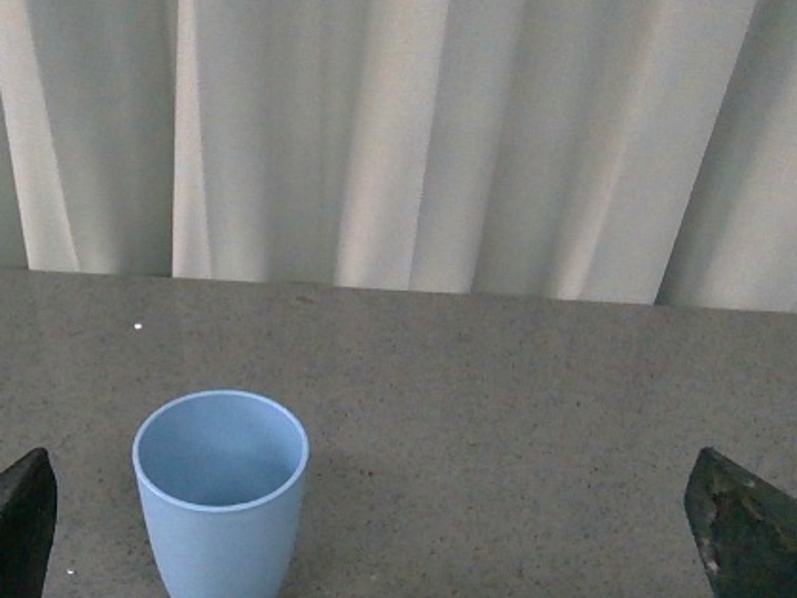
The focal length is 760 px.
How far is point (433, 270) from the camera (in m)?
0.681
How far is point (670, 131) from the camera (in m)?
0.586
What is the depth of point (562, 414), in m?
0.540
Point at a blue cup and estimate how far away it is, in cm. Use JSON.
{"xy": [221, 456], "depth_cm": 39.5}
